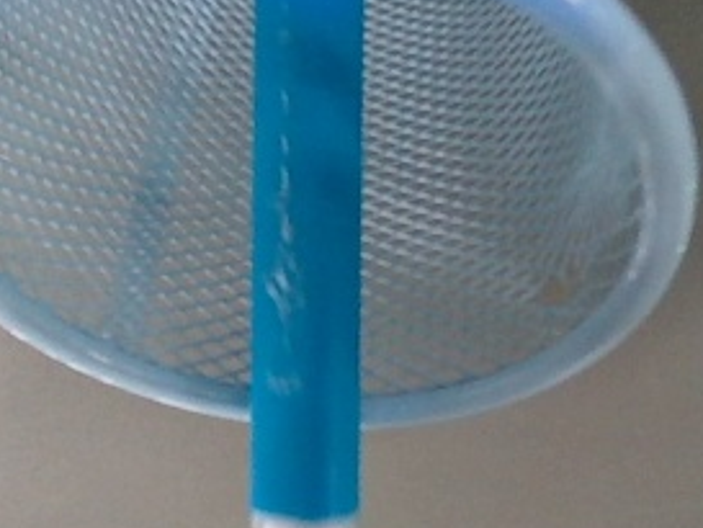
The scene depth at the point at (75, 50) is 14.8 cm.
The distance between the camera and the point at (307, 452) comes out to 12.7 cm.
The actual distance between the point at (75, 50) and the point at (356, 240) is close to 5.2 cm.
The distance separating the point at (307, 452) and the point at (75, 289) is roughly 4.0 cm.
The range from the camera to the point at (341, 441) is 12.8 cm.
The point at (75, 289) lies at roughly 13.8 cm from the camera.
